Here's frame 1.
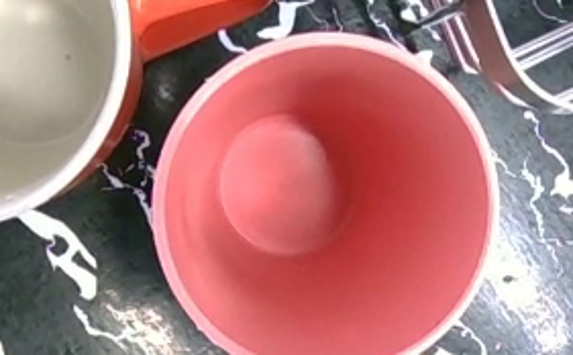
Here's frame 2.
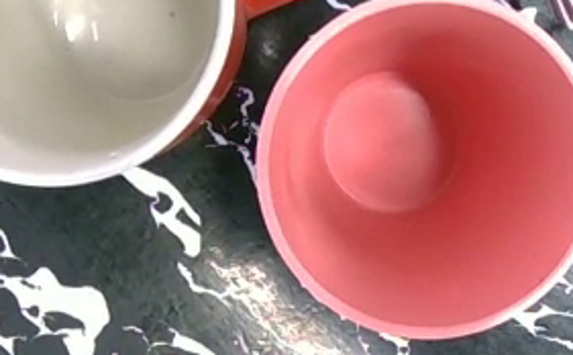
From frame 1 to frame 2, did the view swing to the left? Yes.
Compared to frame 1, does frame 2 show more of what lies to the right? No.
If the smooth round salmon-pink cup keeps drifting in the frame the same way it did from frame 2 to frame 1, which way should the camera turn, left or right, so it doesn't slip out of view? Left.
